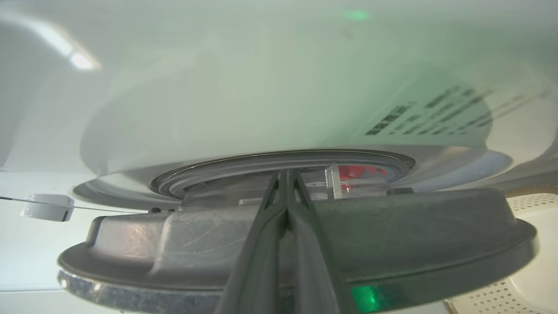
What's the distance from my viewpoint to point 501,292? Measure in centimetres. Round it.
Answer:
About 38 cm
